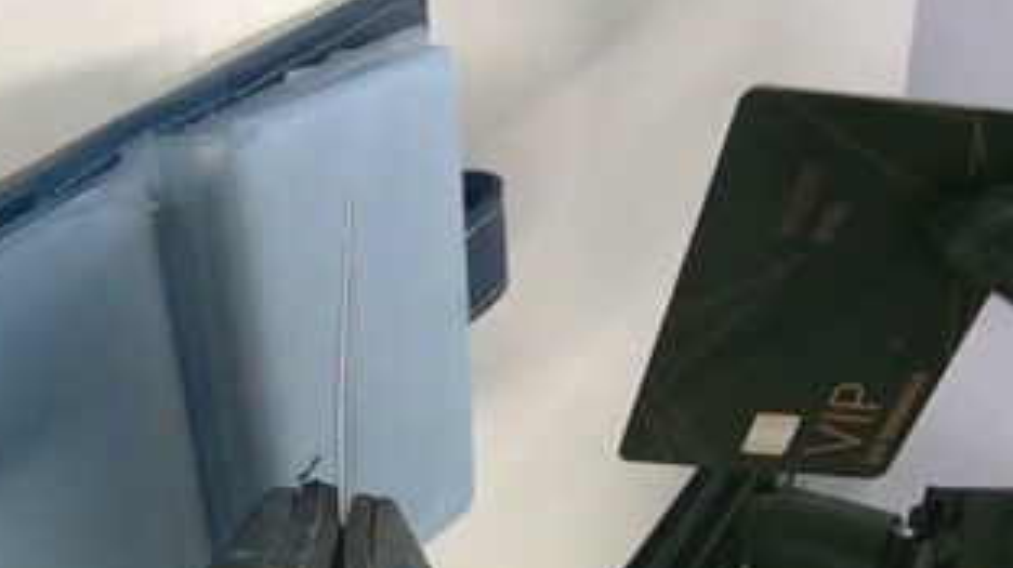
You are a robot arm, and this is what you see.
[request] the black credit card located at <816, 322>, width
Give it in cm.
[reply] 5.0 cm
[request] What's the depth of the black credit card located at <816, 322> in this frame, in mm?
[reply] 216 mm
